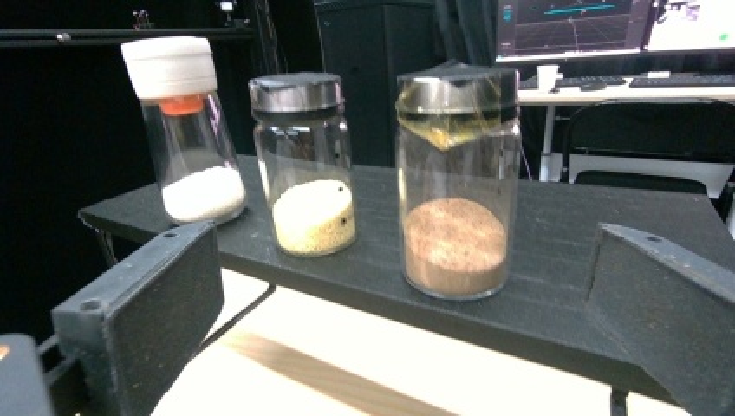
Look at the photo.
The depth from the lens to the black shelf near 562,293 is 19 cm.
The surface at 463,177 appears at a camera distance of 16 cm.
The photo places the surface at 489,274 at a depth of 19 cm.
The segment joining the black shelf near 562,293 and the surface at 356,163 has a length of 172 cm.
